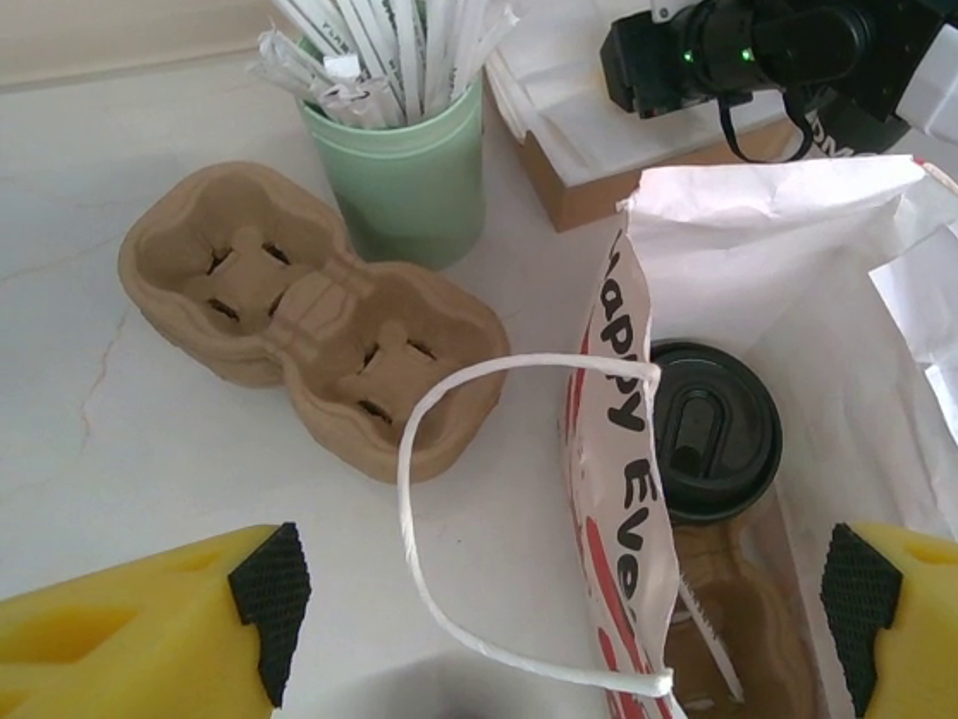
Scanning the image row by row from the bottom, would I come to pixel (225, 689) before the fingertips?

Yes.

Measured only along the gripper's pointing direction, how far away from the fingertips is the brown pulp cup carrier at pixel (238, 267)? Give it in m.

0.303 m.

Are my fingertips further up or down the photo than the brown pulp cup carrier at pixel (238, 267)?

Down.

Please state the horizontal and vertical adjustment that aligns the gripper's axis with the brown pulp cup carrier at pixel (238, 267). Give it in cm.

Left 19.2 cm, down 8.3 cm.

